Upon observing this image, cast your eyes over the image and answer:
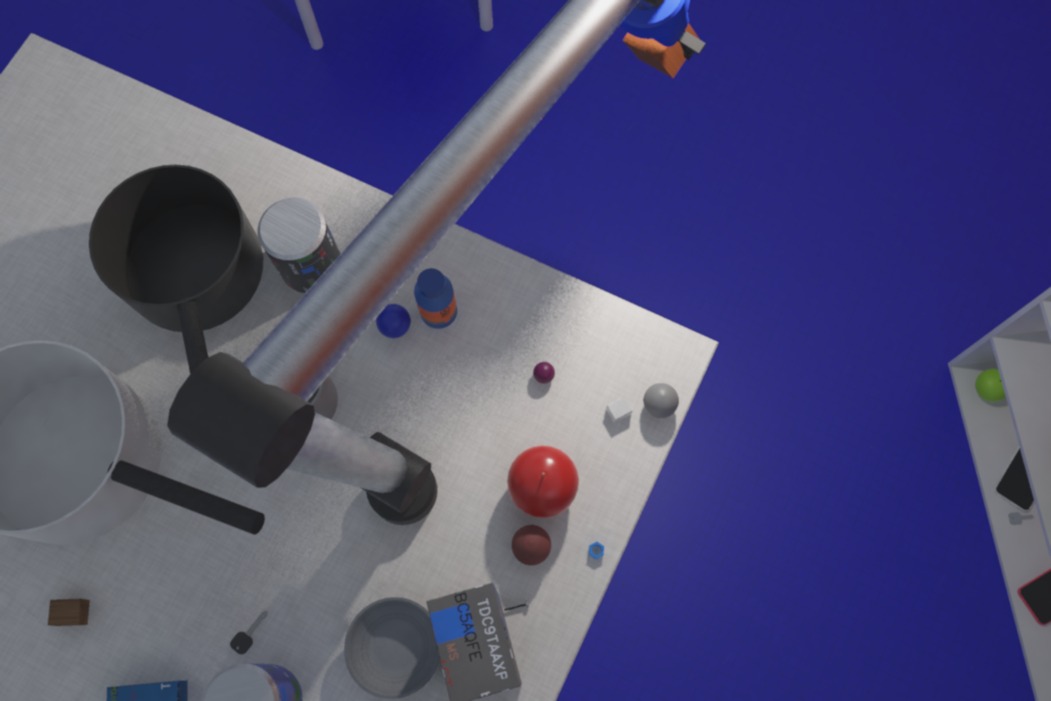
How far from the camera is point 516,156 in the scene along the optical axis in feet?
7.106

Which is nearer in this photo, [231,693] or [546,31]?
[546,31]

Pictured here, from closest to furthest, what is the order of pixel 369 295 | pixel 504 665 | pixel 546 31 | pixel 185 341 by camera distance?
1. pixel 369 295
2. pixel 546 31
3. pixel 504 665
4. pixel 185 341

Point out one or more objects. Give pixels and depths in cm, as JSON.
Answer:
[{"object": "can", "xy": [297, 241], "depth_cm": 109.0}]

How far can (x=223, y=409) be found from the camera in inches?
22.42

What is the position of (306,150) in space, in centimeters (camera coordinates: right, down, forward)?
(-47.0, -42.9, 217.3)

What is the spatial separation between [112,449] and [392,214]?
63.1cm

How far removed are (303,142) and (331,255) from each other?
112.4cm

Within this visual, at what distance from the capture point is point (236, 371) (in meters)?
0.585

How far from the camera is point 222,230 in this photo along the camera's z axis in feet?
3.973

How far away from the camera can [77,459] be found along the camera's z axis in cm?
112.8

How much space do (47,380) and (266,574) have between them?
1.113 ft

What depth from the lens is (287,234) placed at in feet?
3.587

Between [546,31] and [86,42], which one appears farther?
[86,42]

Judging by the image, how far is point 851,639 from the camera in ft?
6.108

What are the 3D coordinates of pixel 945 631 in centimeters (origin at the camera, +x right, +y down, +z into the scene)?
(77.4, 51.8, 186.5)

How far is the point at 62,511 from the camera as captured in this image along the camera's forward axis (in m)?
1.110

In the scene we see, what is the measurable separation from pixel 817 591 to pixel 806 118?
999 mm
